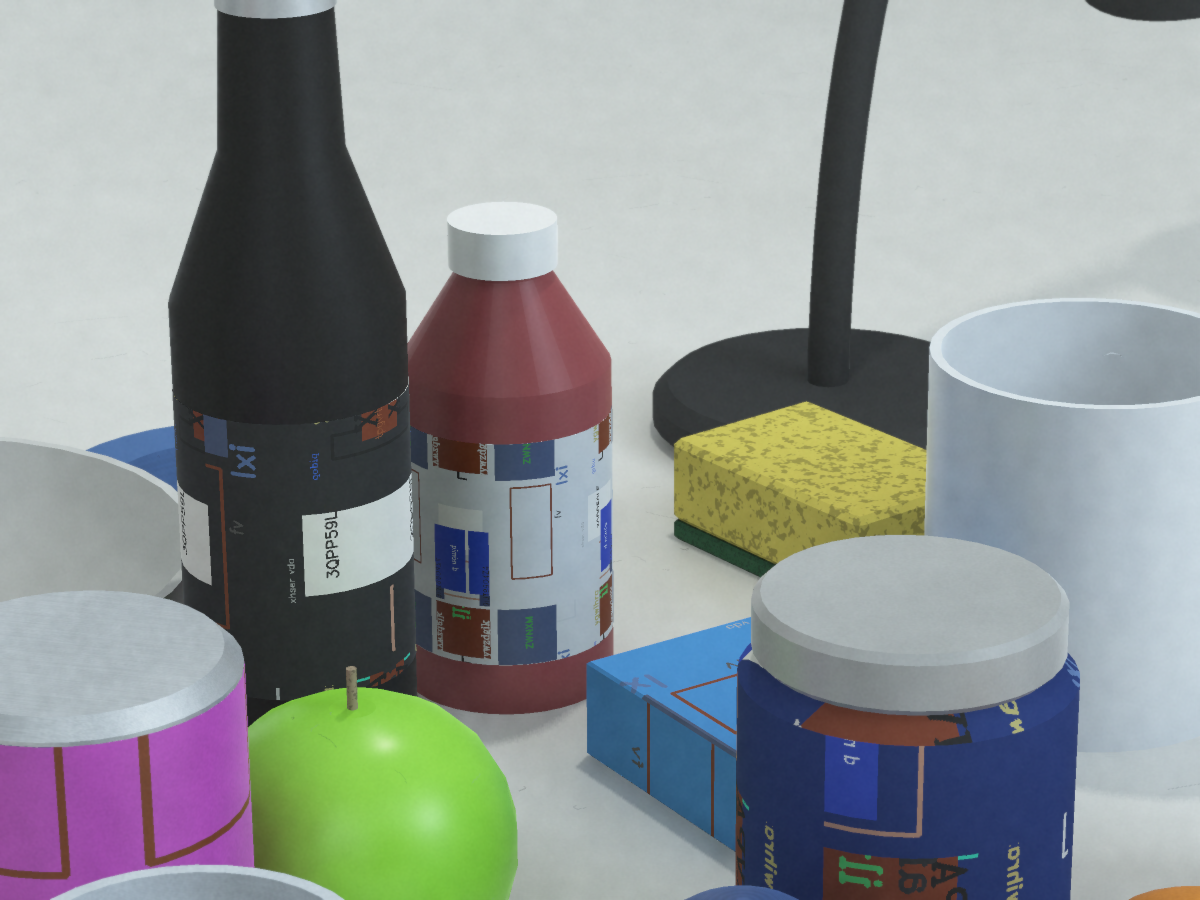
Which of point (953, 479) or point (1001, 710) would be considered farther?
point (953, 479)

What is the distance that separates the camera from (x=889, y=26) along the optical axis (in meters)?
1.707

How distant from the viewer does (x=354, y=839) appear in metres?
0.818

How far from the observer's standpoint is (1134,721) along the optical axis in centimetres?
97.5

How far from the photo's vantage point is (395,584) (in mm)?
923

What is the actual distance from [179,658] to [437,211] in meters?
0.681

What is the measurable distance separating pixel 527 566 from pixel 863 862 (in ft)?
0.661

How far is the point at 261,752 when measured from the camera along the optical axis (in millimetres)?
835

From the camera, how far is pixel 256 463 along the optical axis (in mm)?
896

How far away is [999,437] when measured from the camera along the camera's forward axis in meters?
0.957

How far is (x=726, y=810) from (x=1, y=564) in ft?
0.805

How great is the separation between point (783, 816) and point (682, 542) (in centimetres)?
30.2

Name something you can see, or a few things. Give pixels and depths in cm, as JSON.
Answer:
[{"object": "jar", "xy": [907, 725], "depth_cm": 80.2}, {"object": "bottle", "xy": [509, 473], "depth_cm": 97.7}]

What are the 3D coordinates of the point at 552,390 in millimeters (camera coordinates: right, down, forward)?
(-13, -16, 972)

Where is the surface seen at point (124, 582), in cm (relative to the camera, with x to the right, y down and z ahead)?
(-13.4, 3.7, 101.7)

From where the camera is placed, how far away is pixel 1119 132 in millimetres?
1537

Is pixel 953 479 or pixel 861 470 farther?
pixel 861 470

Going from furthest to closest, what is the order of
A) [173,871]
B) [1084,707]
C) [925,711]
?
[1084,707] → [925,711] → [173,871]
